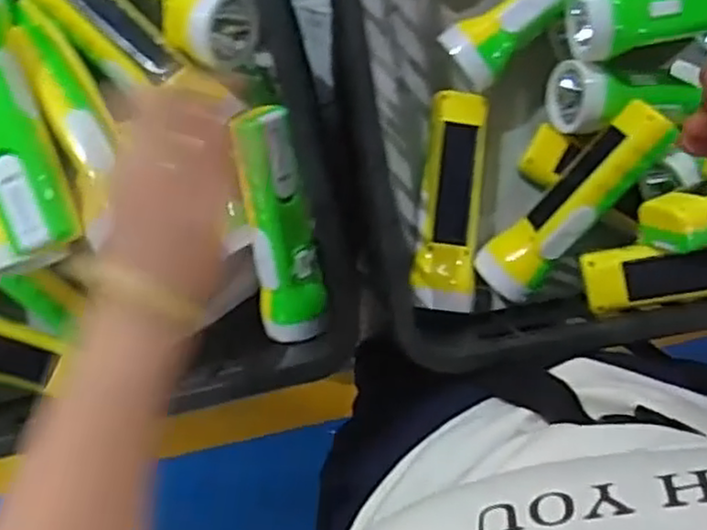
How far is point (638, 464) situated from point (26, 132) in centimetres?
39.8

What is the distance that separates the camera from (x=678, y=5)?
0.48 m

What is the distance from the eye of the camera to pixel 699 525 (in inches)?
7.66

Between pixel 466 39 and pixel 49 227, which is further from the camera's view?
pixel 466 39

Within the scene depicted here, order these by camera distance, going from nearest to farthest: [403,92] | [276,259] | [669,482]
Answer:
[669,482], [276,259], [403,92]

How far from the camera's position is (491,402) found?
422mm

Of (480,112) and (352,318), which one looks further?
(480,112)

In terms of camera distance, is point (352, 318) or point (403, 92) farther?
point (403, 92)

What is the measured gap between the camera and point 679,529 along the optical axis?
19.5 cm

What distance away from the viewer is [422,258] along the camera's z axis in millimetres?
551

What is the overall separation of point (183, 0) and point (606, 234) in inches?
13.75

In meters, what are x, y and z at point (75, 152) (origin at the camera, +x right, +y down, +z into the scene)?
(-0.179, -0.073, 0.460)

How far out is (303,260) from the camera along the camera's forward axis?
0.53 m

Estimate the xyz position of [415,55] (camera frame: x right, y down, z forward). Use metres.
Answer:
(0.051, -0.170, 0.571)

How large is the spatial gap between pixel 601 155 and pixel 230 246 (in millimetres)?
279

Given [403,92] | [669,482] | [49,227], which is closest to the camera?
[669,482]

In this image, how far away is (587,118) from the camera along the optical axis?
1.709 ft

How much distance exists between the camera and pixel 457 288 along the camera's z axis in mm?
548

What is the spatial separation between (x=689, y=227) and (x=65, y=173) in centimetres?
40.1

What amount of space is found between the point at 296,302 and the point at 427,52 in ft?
0.75

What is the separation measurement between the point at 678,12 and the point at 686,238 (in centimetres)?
16.1

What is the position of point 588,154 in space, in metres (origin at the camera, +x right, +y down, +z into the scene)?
(0.176, -0.083, 0.528)

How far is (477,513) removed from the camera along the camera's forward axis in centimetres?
22.3
